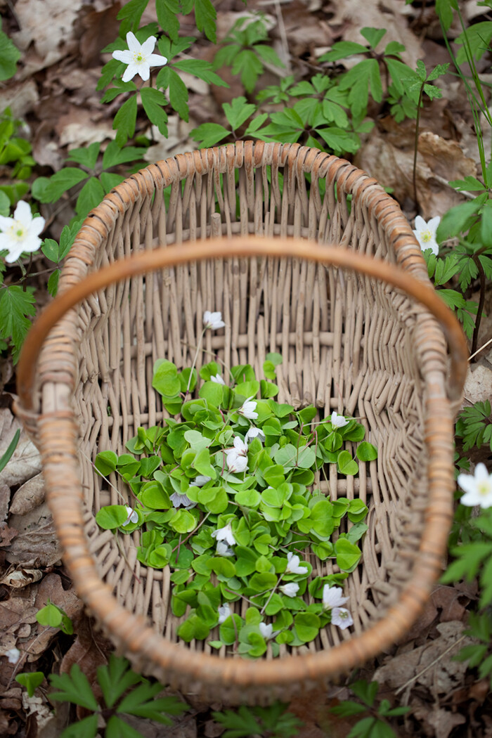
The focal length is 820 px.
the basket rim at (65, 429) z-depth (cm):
46.3
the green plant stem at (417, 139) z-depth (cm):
63.6
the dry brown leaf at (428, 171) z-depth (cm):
69.7
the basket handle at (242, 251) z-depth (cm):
42.4
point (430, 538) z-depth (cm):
43.8
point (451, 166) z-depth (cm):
69.2
